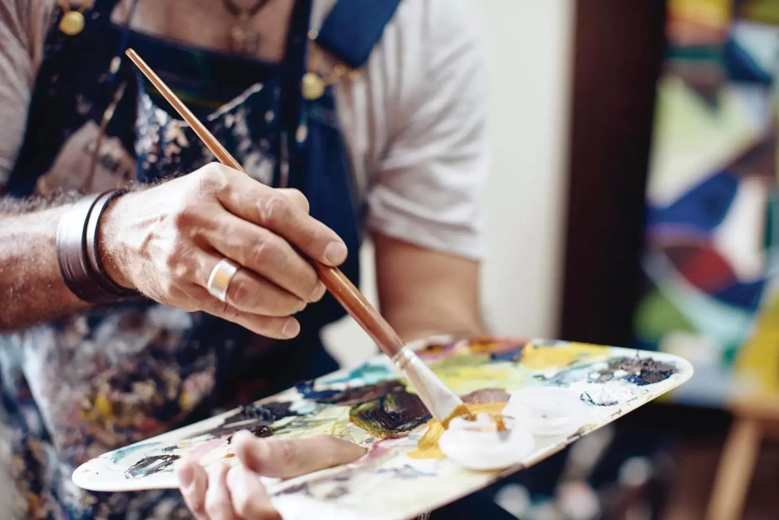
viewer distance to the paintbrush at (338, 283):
0.563 m
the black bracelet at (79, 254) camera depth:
0.582 m
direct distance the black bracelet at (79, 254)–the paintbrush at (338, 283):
0.156 m
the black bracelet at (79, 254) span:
0.062 m
